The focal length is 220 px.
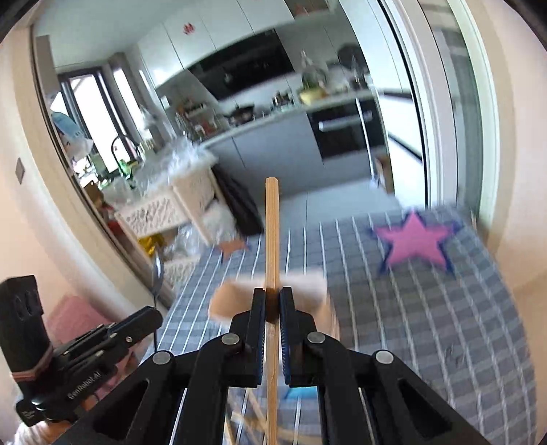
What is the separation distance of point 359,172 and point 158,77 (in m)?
2.202

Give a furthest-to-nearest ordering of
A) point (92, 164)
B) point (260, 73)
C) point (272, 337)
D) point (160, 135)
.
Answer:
point (160, 135) > point (260, 73) > point (92, 164) > point (272, 337)

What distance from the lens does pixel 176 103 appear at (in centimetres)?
203.5

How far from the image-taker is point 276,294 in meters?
0.116

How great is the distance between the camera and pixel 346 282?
400mm

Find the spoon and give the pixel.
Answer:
(157, 266)

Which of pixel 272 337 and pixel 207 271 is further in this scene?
pixel 207 271

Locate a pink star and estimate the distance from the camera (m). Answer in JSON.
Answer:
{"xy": [414, 241], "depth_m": 0.410}

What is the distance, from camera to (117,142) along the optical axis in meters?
1.695

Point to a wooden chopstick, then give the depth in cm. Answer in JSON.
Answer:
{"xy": [272, 238], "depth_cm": 12.8}

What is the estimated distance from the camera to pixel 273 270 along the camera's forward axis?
0.403 feet

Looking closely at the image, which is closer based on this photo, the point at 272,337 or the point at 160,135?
the point at 272,337

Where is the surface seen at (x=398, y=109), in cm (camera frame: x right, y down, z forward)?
(61.6, -57.2, 87.6)

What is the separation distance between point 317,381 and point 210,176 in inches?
35.05

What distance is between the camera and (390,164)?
1485 millimetres

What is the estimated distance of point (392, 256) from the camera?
40.4cm

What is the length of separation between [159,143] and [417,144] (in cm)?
227.5

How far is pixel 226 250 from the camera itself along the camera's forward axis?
2.176ft

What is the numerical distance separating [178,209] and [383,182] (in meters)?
1.498

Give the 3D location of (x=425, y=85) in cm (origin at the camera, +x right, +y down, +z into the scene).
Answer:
(32.1, -29.7, 32.4)
